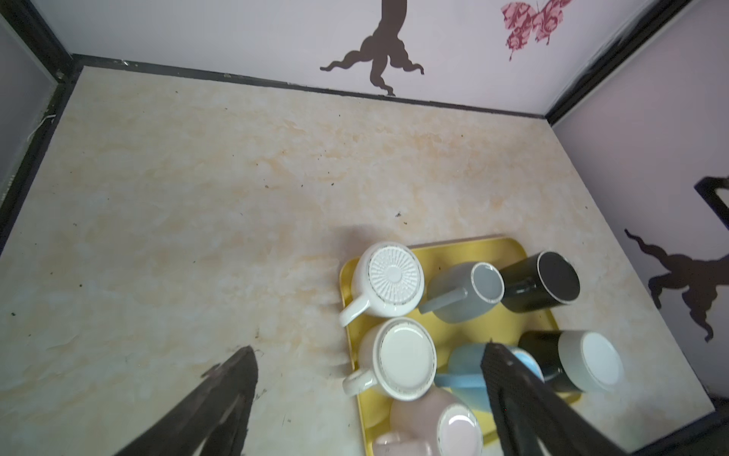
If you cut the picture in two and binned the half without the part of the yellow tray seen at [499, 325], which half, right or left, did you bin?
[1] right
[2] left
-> 2
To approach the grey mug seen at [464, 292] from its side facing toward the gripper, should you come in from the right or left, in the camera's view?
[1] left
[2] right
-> 1
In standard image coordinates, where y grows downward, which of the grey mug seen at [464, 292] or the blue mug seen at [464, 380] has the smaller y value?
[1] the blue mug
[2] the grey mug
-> 2
